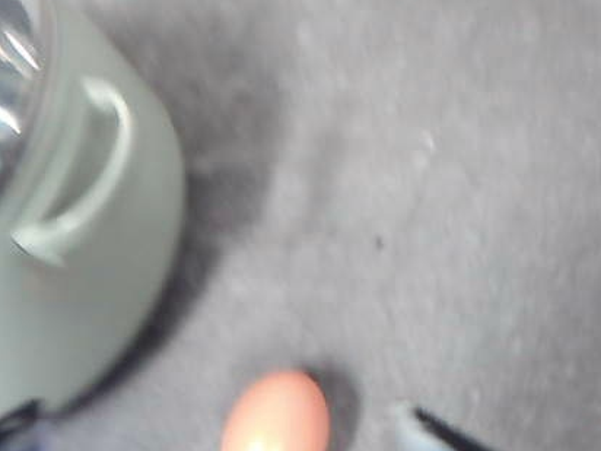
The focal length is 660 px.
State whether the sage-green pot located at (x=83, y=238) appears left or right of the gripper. Left.
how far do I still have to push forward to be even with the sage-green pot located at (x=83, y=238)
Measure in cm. 13.7cm.
